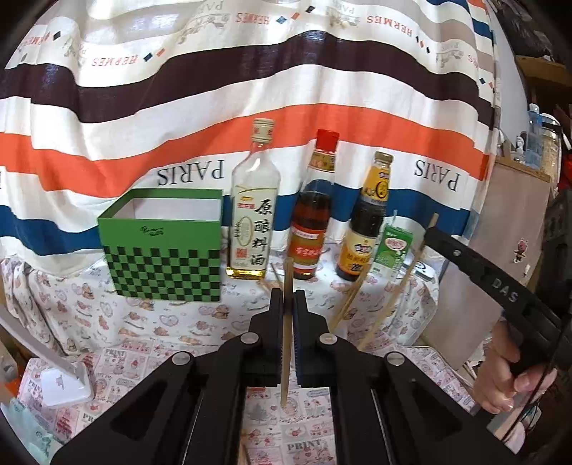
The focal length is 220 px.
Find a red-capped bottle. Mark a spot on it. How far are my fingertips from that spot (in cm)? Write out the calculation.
Where the fingertips would meet: at (284, 296), depth ≈ 13.1 cm
Red-capped bottle: at (310, 217), depth ≈ 34.6 cm
Ahead = object depth - fingertip depth = 34.6 - 13.1 = 21.5 cm
Right of the fingertips ≈ 4.2 cm
Down from the fingertips ≈ -6.9 cm
Straight-line distance = sqrt(ahead^2 + right^2 + down^2) = sqrt(21.5^2 + 4.2^2 + (-6.9)^2) = 23.0 cm
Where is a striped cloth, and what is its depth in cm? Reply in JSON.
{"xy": [388, 73], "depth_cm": 25.2}
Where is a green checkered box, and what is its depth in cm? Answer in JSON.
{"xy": [159, 238], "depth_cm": 24.2}
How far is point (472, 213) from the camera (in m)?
0.36
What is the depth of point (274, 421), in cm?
26.1
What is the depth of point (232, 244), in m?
0.34
